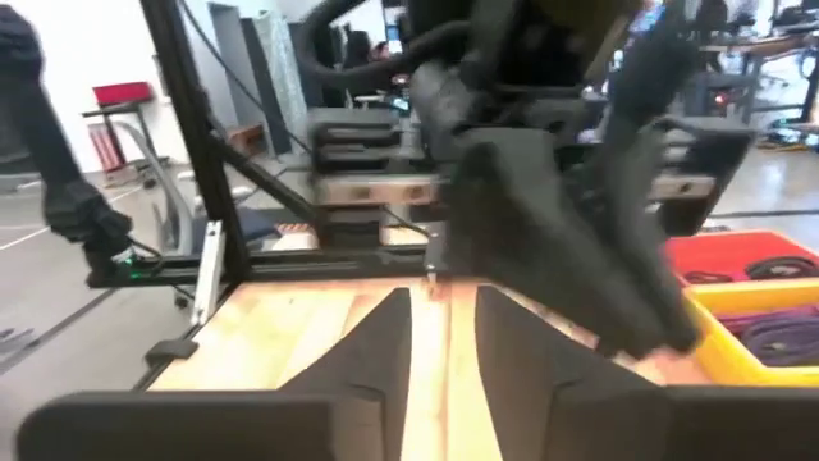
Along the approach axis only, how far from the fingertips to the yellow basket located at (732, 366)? 181mm
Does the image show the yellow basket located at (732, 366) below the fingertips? yes
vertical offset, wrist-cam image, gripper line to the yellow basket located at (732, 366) down 164mm
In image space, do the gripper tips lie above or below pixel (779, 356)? above
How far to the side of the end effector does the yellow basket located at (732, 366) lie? right 256mm
